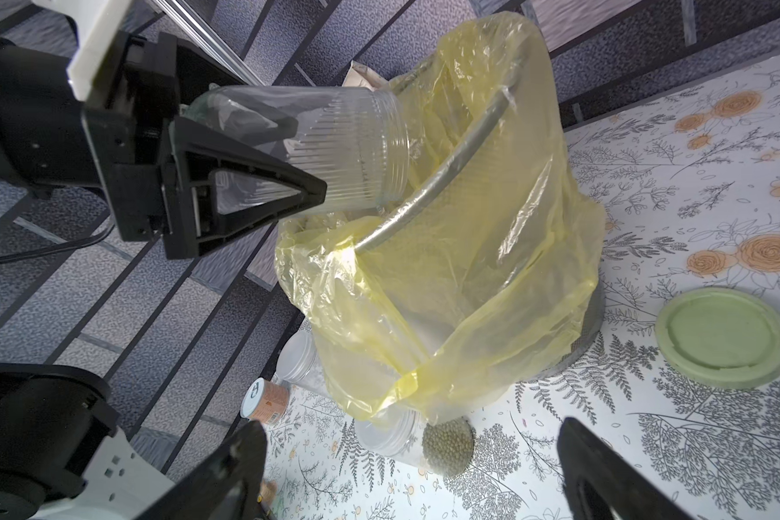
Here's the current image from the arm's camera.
Operator: Which of the jar or the pale green lid sits with a smaller gap to the image's lower border?
Robot: the pale green lid
Operator: To set a cup at the far right of the pair in the image, next to which object should it go, the pale green lid or the jar?
Robot: the pale green lid
Operator: Which side of the pale green lid, right or left from the camera's view, can a gripper come in from sideways with no risk of bumping the jar?
Robot: right
